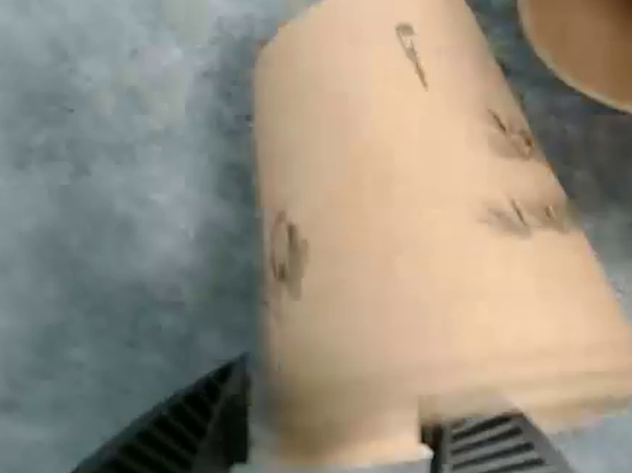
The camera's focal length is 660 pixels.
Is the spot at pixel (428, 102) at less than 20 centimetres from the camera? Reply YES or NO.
YES

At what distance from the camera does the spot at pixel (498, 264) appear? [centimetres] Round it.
Depth: 11 centimetres.

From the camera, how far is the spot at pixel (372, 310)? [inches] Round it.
Somewhere near 4 inches.

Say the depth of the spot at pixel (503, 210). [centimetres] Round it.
Close to 11 centimetres.

